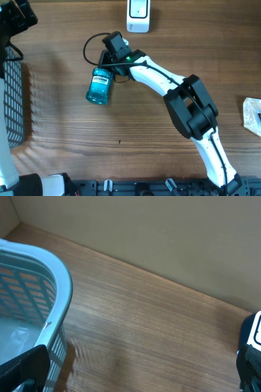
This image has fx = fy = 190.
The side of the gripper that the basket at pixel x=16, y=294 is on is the left.
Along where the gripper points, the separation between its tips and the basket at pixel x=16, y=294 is twenty-one centimetres.
